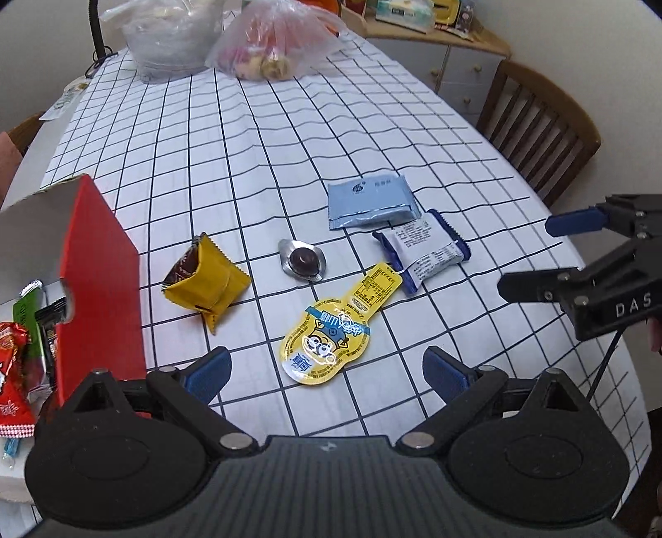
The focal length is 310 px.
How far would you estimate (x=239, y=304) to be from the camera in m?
0.244

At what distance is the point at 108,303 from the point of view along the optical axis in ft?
0.574

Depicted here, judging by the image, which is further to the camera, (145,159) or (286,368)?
(145,159)

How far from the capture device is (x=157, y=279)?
0.249 m

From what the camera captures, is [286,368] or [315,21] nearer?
[286,368]

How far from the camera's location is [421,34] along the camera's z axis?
0.643 meters

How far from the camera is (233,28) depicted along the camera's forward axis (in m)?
0.376

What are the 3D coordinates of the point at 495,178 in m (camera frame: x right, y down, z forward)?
(0.223, -0.130, 0.356)

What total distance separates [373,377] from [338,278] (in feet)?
0.289

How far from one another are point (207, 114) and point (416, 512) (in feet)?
1.574

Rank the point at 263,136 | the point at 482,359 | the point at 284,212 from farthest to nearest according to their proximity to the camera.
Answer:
the point at 263,136 > the point at 284,212 > the point at 482,359

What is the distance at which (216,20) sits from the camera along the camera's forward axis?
407 mm

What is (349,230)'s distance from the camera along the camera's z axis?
288mm

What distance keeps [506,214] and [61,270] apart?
16.56 inches

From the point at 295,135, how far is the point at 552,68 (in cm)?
92.9

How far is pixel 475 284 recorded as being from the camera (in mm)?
270

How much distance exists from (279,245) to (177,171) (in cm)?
17.2

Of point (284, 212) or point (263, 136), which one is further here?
point (263, 136)

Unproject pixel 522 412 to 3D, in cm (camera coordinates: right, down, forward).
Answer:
(5.0, 3.5, 6.2)

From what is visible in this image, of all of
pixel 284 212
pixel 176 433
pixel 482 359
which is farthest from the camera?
pixel 284 212

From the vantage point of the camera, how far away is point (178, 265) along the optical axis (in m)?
0.225

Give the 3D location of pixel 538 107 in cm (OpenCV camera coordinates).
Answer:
(69.2, -55.2, 72.6)

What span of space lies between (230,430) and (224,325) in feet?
0.589
